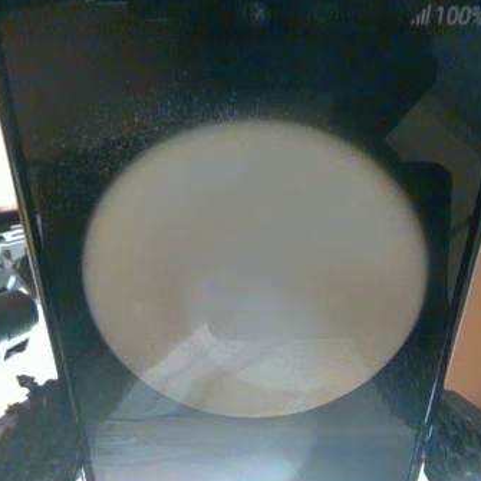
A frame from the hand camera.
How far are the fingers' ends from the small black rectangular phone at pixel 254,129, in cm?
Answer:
5.8 centimeters
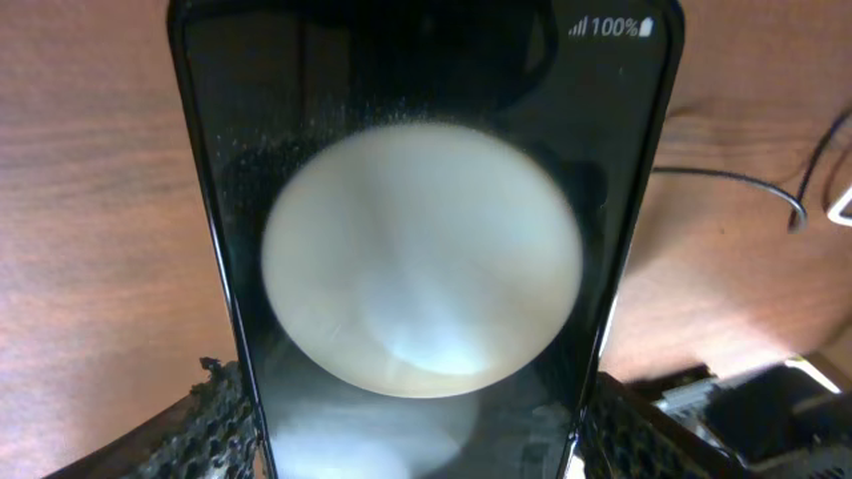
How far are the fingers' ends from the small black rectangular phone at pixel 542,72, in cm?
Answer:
6.9 centimeters
